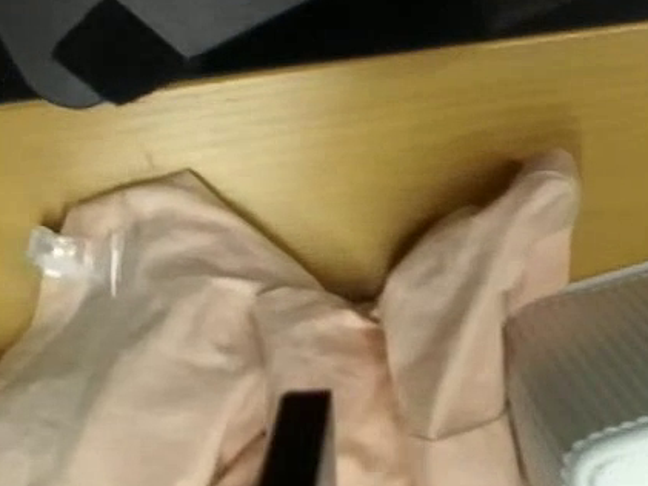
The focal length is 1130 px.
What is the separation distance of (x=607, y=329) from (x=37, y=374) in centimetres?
24.7

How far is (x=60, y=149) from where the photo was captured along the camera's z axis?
1.730 ft

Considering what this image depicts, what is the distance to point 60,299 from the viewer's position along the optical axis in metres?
0.525

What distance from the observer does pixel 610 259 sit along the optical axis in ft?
1.734

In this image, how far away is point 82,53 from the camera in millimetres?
353

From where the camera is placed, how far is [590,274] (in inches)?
20.88

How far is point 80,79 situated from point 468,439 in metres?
0.219

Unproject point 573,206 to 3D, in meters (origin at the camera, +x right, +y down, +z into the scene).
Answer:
(0.109, -0.016, 0.487)

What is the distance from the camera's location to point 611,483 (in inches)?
15.11

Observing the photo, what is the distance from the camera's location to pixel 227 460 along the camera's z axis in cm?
47.7

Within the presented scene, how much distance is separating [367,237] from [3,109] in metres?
0.171

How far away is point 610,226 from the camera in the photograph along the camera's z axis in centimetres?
52.4

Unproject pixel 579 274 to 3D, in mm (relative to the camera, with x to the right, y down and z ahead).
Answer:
(122, 15, 531)

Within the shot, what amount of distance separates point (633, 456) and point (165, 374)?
20.1cm

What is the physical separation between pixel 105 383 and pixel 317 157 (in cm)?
13.8

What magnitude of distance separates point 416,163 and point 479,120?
35 mm

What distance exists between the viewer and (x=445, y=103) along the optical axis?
0.515m

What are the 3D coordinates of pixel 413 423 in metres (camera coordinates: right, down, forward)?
(0.038, 0.077, 0.474)
